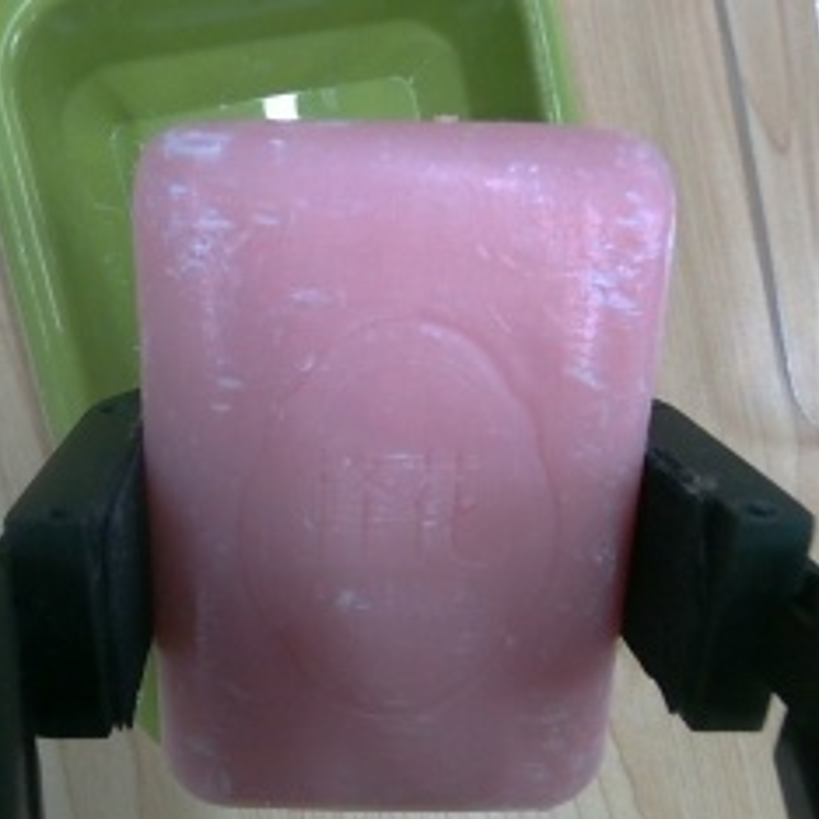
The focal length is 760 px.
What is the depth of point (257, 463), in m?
0.068
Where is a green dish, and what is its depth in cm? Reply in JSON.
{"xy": [99, 71], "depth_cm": 12.0}
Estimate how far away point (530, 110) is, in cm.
12.9
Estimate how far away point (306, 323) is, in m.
0.064
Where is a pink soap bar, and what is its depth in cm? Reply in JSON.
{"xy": [400, 274], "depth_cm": 6.3}
